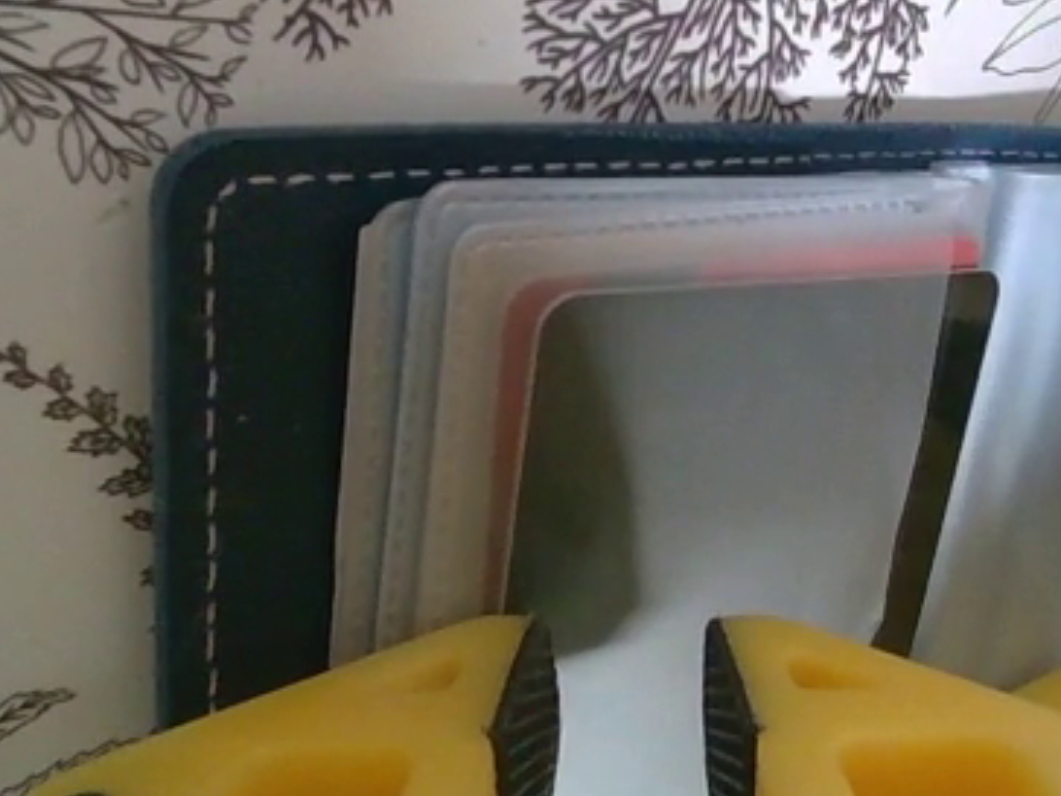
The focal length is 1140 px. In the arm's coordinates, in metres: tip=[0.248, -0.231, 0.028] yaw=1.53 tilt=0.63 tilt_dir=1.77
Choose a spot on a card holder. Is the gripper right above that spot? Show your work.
Card holder: at (260, 211)
Spot straight below the gripper: (575, 619)
Offset right in the image ≈ -0.023 m
Offset up in the image ≈ 0.040 m
Image right, in the arm's axes = (cos(yaw), sin(yaw)) = (cos(1.53), sin(1.53)) = (0.041, 0.999)
Image up, in the arm's axes = (-sin(yaw), cos(yaw)) = (-0.999, 0.041)
Move = offset right · image right + offset up · image up = -0.023 · (0.041, 0.999) + 0.040 · (-0.999, 0.041) = (-0.041, -0.021) m
Goal = tip + move = (0.248, -0.231) + (-0.041, -0.021) = (0.207, -0.252) m
Distance to move = √((-0.041)² + (-0.021)²) = 0.046 m
Lined up (within 0.02 m)? 0.046 ≥ 0.02, so no
